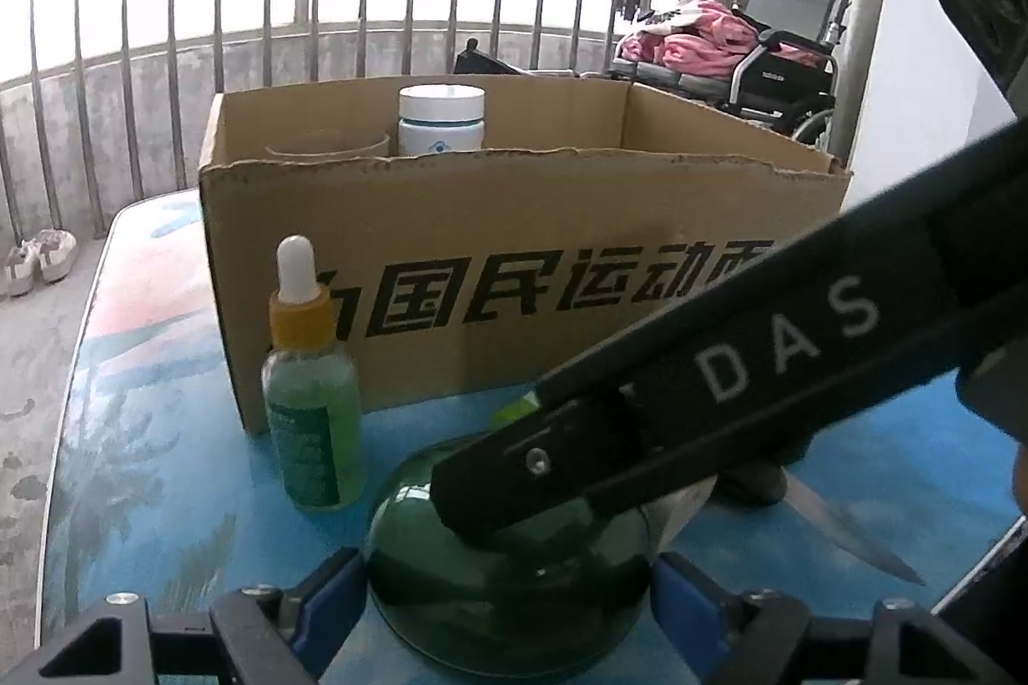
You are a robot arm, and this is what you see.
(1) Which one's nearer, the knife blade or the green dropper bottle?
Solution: the green dropper bottle
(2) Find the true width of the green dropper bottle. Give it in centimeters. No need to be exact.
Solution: about 3 cm
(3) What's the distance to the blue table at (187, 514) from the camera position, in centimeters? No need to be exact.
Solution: about 20 cm
